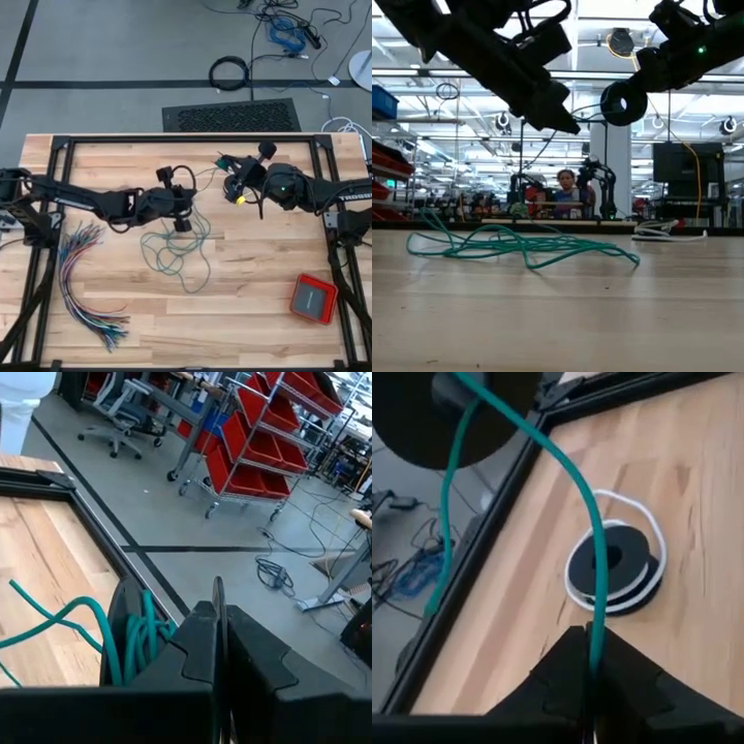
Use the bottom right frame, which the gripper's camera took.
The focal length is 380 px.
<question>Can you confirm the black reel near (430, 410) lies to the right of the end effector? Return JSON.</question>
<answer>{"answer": false}</answer>
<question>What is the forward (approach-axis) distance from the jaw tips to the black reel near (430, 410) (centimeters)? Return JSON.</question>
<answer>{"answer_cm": 4}</answer>
